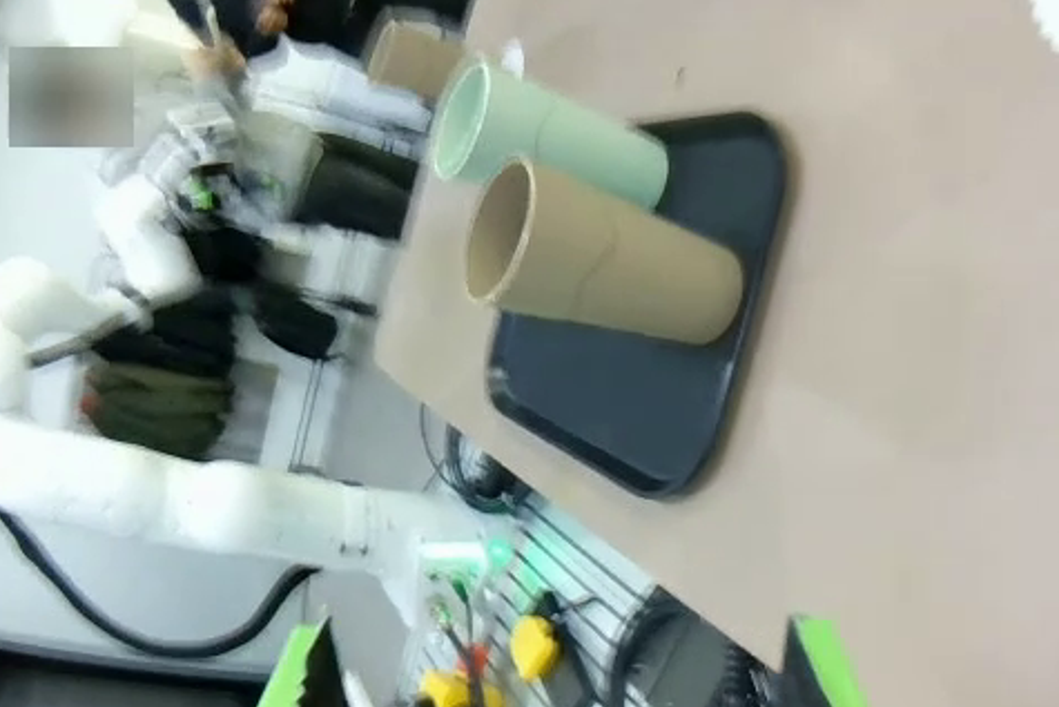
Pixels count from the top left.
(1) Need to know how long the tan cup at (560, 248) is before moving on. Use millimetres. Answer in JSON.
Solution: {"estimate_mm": 168}
